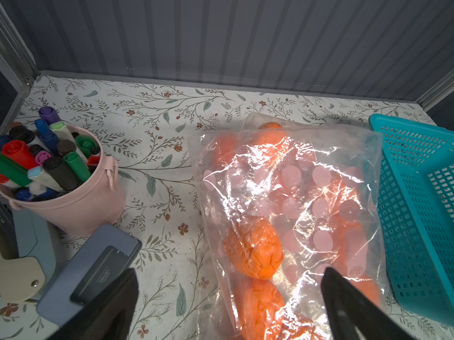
The distance separating the orange seen at [252, 244] from the fingertips is 9.9 centimeters.
